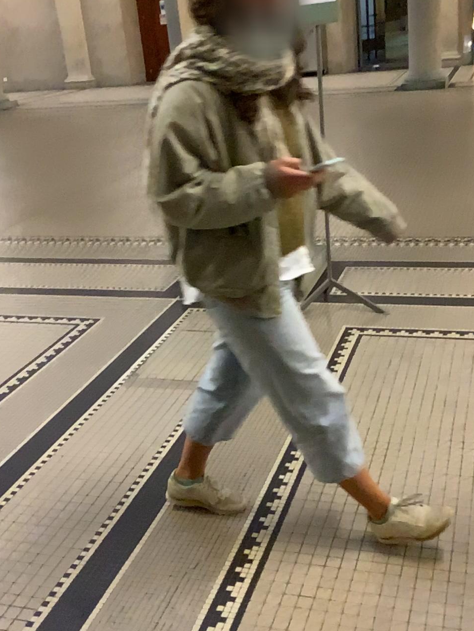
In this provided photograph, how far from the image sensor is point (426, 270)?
449 cm

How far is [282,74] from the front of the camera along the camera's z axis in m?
1.97

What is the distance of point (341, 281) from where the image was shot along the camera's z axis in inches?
176

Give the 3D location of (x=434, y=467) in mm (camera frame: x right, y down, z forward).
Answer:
(683, 525, 2690)

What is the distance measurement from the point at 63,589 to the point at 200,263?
1.06 metres

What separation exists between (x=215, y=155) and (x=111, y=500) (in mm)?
1359

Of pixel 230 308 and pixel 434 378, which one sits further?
pixel 434 378

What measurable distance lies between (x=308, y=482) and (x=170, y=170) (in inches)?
49.5

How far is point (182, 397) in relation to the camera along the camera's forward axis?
3363 mm

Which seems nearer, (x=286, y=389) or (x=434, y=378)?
(x=286, y=389)

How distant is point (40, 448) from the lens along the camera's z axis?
10.1 feet

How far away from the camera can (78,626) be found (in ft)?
7.11

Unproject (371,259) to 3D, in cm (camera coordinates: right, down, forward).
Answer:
(82, -34, 473)

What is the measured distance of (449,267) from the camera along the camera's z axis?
4.50 meters

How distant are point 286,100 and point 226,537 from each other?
1.33m

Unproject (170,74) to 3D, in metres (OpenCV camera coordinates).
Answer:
(-0.16, -0.58, 1.89)

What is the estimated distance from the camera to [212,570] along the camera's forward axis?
7.62 ft

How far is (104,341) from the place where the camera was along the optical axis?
401 cm

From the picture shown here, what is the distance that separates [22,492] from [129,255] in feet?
7.92

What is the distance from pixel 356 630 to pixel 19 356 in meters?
2.47

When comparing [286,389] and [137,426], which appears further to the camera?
[137,426]
